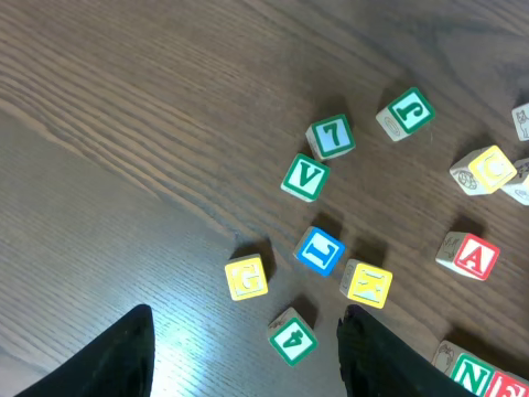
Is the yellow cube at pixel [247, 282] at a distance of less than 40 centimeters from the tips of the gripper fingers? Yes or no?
yes
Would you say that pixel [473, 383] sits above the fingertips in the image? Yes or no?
no
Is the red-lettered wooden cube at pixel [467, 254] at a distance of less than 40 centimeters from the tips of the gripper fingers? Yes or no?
yes
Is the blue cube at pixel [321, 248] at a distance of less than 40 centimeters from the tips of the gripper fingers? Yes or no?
yes
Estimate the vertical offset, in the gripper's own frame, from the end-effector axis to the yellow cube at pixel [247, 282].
down 11.7 centimeters
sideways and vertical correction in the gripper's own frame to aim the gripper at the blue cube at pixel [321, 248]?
right 6.3 centimeters, down 9.2 centimeters
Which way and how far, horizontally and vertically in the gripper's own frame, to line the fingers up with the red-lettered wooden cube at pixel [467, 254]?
right 18.1 centimeters, down 9.4 centimeters
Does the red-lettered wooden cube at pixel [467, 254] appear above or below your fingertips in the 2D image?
above
